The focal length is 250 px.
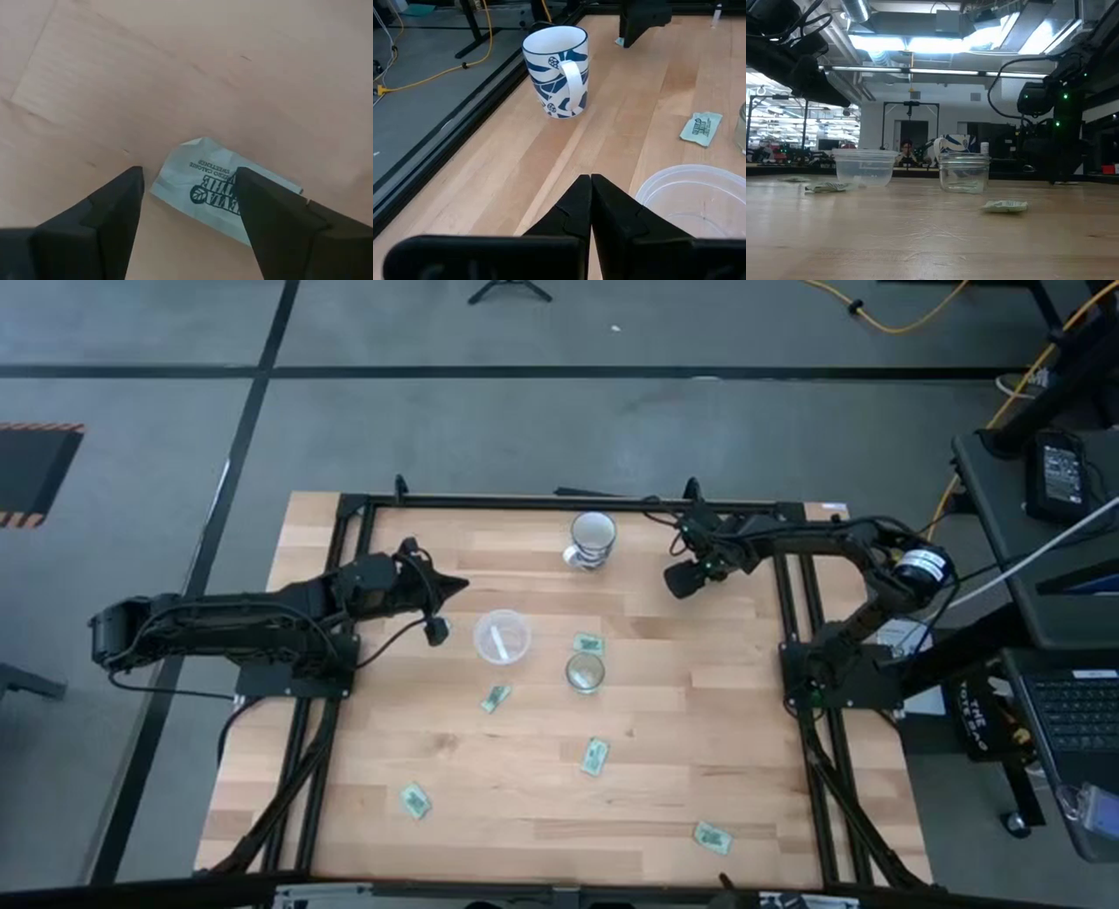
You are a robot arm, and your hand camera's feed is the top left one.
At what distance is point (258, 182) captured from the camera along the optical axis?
0.091 m

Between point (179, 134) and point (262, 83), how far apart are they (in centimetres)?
4.2

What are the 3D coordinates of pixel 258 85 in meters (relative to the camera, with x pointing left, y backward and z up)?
(-0.031, -0.110, 0.023)

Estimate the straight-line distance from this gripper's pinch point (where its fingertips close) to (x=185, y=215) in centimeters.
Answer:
1.5

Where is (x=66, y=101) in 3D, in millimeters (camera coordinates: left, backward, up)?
(48, -97, 15)

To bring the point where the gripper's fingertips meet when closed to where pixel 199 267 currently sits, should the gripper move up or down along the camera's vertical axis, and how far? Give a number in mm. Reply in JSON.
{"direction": "down", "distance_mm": 39}

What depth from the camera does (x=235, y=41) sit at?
4.20 inches

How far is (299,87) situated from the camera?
113 millimetres

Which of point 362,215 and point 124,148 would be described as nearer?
point 124,148

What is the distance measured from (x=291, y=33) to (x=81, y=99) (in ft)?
0.302

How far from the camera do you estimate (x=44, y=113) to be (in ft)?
0.315

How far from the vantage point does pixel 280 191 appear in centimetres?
8.4

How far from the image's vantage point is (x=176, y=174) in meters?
0.108

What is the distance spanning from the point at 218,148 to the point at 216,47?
0.137 feet

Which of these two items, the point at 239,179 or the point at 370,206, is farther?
the point at 370,206

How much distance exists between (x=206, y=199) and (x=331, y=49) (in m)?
0.085

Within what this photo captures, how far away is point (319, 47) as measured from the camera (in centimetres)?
11.3

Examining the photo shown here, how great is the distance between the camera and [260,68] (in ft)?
0.359

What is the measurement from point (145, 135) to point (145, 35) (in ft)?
0.132

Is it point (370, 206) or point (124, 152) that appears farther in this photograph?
point (370, 206)

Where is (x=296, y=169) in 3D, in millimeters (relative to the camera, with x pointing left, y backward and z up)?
(-49, -117, -13)

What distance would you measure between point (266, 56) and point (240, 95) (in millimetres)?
20

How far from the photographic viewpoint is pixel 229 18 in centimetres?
10.5

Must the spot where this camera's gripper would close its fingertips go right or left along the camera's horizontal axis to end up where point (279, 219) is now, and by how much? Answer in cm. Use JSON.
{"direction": "right", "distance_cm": 2.6}

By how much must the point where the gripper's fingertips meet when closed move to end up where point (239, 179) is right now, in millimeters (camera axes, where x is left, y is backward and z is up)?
(-20, 5, 2)
